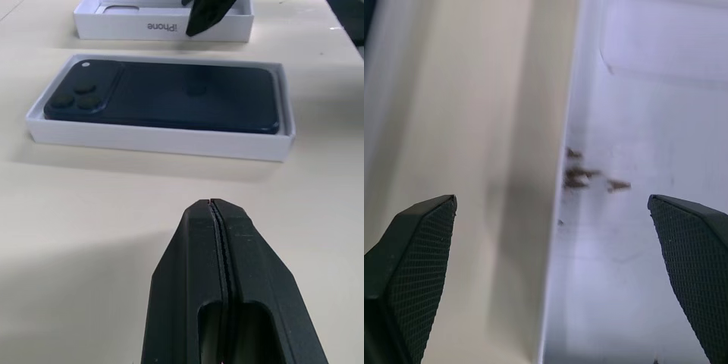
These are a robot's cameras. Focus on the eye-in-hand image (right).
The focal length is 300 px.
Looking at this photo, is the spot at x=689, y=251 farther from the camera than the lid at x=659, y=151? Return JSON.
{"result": false}
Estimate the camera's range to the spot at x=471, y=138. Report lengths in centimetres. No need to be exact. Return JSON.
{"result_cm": 13}
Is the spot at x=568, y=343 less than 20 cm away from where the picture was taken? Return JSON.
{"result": true}
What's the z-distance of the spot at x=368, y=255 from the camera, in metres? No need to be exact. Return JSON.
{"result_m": 0.06}
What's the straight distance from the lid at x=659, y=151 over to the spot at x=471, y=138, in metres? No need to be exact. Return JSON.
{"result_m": 0.08}
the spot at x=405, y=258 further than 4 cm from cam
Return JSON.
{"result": true}
